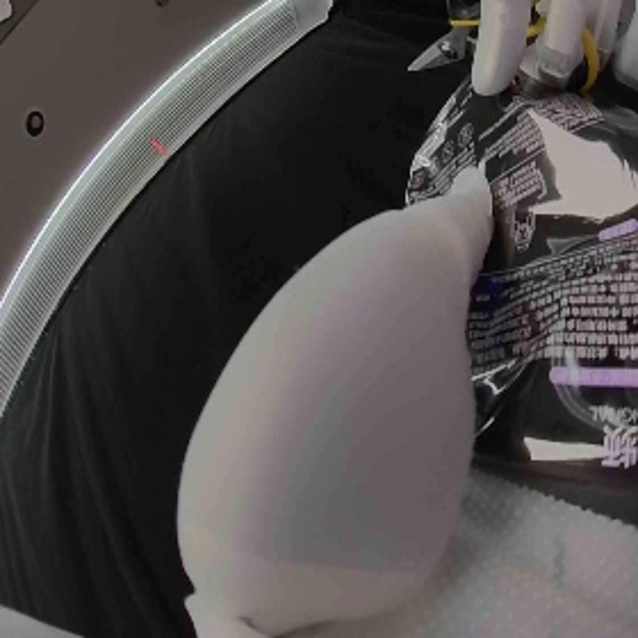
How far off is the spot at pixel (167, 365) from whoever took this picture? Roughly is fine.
about 82 centimetres
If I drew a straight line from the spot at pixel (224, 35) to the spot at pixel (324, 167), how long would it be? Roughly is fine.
about 78 centimetres
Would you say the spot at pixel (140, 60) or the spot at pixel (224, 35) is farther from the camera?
the spot at pixel (224, 35)
